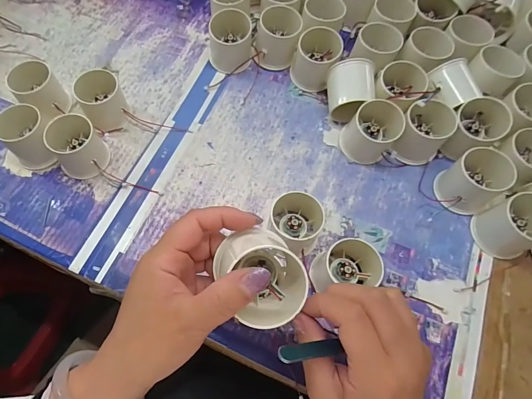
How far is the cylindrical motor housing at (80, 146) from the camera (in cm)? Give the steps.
Edge pixels: (55, 117), (95, 176)
Real size ~ 7.9 cm
Apparent size = sqrt((95 - 55)**2 + (176 - 117)**2) = 71 px
Focal length ~ 340 px
Distance from the camera = focal length * real size / apparent size = 340 * 7.9 / 71 = 37.8 cm
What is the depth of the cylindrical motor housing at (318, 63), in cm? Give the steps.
Edge pixels: (327, 26), (305, 91)
Real size ~ 8.3 cm
Apparent size = sqrt((327 - 305)**2 + (91 - 26)**2) = 69 px
Distance from the camera = focal length * real size / apparent size = 340 * 8.3 / 69 = 40.9 cm
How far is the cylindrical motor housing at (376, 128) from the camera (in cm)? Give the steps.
Edge pixels: (395, 104), (348, 159)
Real size ~ 8.1 cm
Apparent size = sqrt((395 - 348)**2 + (159 - 104)**2) = 72 px
Distance from the camera = focal length * real size / apparent size = 340 * 8.1 / 72 = 38.2 cm
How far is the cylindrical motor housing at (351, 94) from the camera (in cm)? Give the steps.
Edge pixels: (348, 58), (348, 122)
Real size ~ 7.4 cm
Apparent size = 122 - 58 = 64 px
Distance from the camera = focal length * real size / apparent size = 340 * 7.4 / 64 = 39.3 cm
